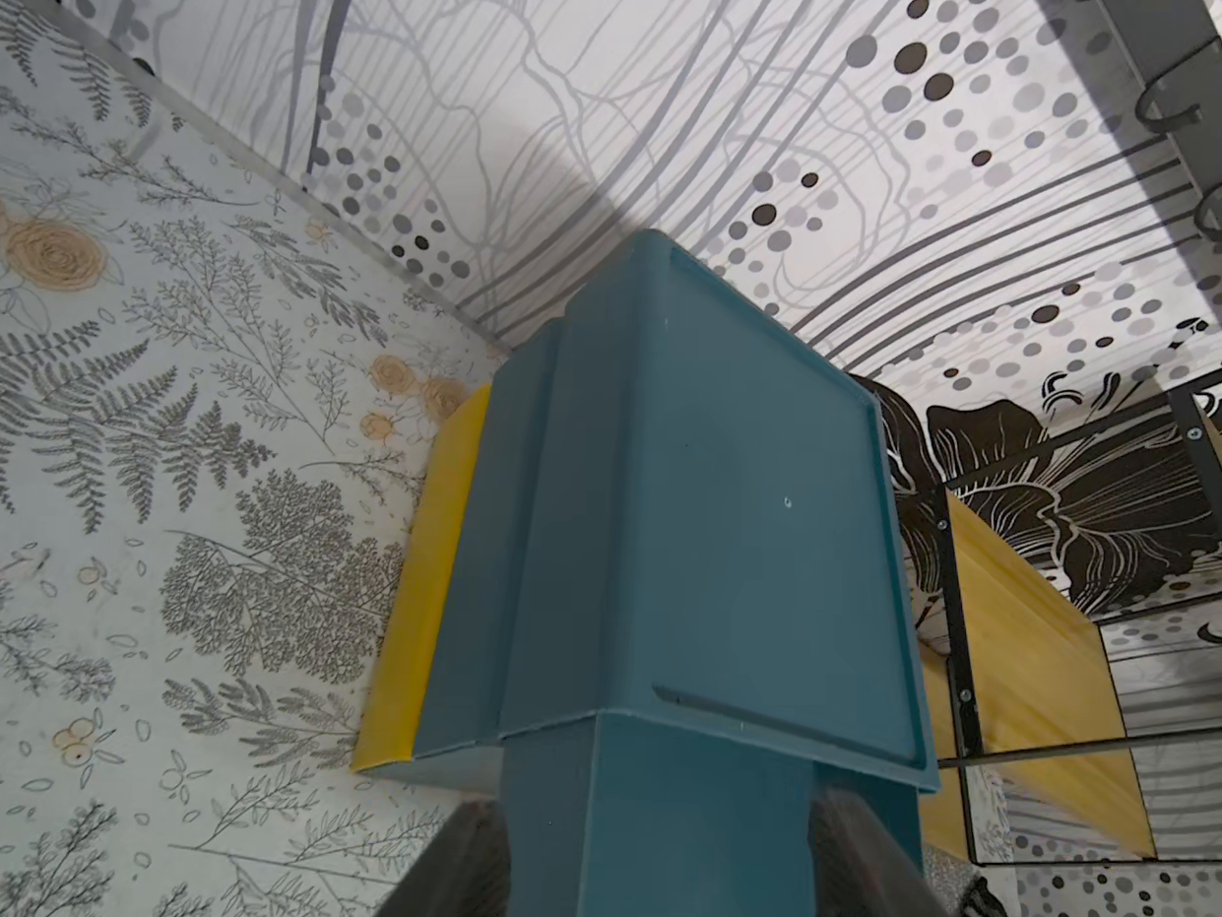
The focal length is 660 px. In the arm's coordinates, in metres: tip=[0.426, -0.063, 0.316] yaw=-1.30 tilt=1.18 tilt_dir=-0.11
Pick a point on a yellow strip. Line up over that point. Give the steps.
Yellow strip: pixel (396, 697)
Where the gripper would land: (184, 871)
Offset right in the picture ~ 0.061 m
Offset up in the picture ~ 0.069 m
Picture right, in the arm's axes = (cos(yaw), sin(yaw)) = (cos(-1.30), sin(-1.30)) = (0.267, -0.964)
Picture up, in the arm's axes = (-sin(yaw), cos(yaw)) = (0.964, 0.267)
Move = offset right * picture right + offset up * picture up = 0.061 * (0.267, -0.964) + 0.069 * (0.964, 0.267) = (0.083, -0.040) m
Target = tip + move = (0.426, -0.063) + (0.083, -0.040) = (0.509, -0.103) m
Length of the move = sqrt(0.083**2 + (-0.040)**2) = 0.092 m
Lined up already (within 0.02 m)? 0.092 >= 0.02, so no
